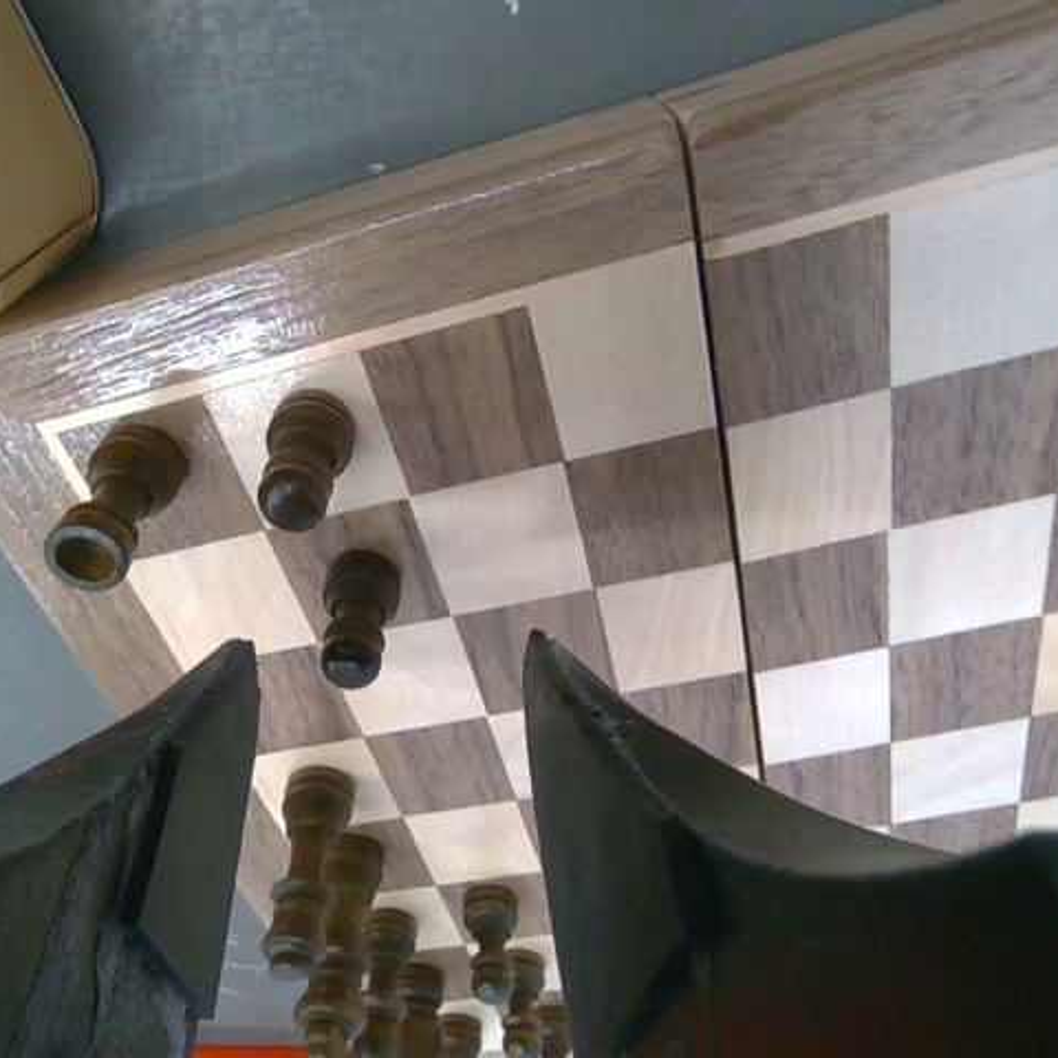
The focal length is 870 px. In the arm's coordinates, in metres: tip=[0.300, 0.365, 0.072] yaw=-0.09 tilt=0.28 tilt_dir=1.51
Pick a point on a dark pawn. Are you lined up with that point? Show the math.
Dark pawn: at (353, 616)
Going straight down, the gripper lands at: (395, 571)
Error right in the picture ≈ -0.007 m
Error up in the picture ≈ -0.002 m
Picture right, in the arm's axes = (cos(yaw), sin(yaw)) = (cos(-0.09), sin(-0.09)) = (0.996, -0.090)
Picture up, in the arm's axes = (-sin(yaw), cos(yaw)) = (0.090, 0.996)
Move = error right × picture right + error up × picture up = -0.007 × (0.996, -0.090) + (-0.002) × (0.090, 0.996) = (-0.007, -0.001) m
New position = tip + move = (0.300, 0.365) + (-0.007, -0.001) = (0.293, 0.364) m
Distance to move = √((-0.007)² + (-0.001)²) = 0.007 m
Lined up (within 0.02 m)? 0.007 < 0.02, so yes
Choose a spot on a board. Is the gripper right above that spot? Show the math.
Board: at (437, 210)
Going straight down, the gripper lands at: (395, 571)
Error right in the picture ≈ 0.007 m
Error up in the picture ≈ 0.068 m
Picture right, in the arm's axes = (cos(yaw), sin(yaw)) = (cos(-0.09), sin(-0.09)) = (0.996, -0.090)
Picture up, in the arm's axes = (-sin(yaw), cos(yaw)) = (0.090, 0.996)
Move = error right × picture right + error up × picture up = 0.007 × (0.996, -0.090) + 0.068 × (0.090, 0.996) = (0.013, 0.067) m
New position = tip + move = (0.300, 0.365) + (0.013, 0.067) = (0.313, 0.432) m
Distance to move = √(0.013² + 0.067²) = 0.068 m
Lined up (within 0.02 m)? 0.068 ≥ 0.02, so no
